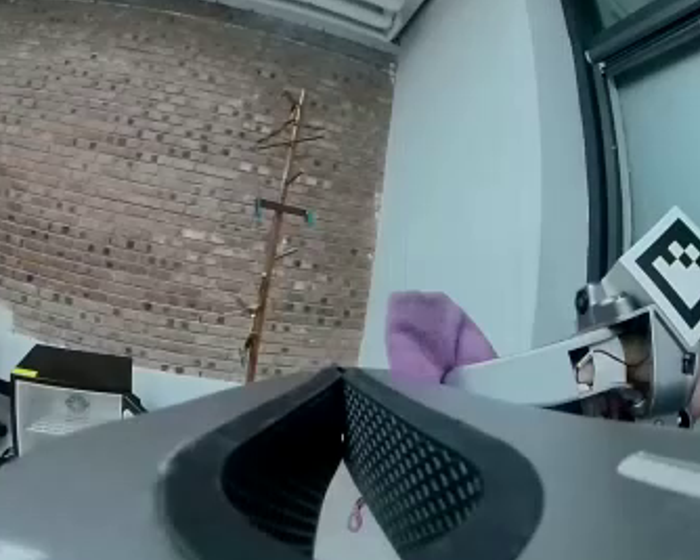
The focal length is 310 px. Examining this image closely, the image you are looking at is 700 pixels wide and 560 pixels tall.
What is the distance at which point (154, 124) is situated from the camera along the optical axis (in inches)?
54.33

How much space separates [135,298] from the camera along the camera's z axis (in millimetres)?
1440

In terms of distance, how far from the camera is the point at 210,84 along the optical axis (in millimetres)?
1453

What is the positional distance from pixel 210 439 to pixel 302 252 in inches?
65.55

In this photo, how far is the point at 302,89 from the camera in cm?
162.7

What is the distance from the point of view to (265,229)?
5.351ft

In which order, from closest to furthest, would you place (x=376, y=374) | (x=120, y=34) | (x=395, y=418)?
(x=395, y=418)
(x=376, y=374)
(x=120, y=34)

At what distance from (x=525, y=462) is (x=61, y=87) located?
7.351ft

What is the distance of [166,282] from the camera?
1.49m

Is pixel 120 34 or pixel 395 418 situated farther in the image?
pixel 120 34

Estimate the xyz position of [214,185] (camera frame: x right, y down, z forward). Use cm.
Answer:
(-71.1, -47.9, 152.4)

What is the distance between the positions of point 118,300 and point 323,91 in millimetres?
1641

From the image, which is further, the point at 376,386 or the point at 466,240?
the point at 466,240

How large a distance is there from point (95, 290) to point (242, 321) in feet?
2.57

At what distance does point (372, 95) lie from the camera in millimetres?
1772

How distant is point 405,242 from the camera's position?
1.52 m

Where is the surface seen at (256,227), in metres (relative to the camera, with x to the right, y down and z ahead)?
(-0.494, -0.269, 1.617)

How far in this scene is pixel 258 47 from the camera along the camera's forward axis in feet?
4.97

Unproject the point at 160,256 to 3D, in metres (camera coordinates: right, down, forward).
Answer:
(-0.961, -0.091, 1.466)

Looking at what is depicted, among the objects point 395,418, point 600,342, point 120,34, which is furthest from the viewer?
point 120,34

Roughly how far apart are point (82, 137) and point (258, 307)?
4.493 feet

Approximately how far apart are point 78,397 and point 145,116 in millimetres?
1389

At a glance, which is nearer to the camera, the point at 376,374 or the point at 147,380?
the point at 376,374
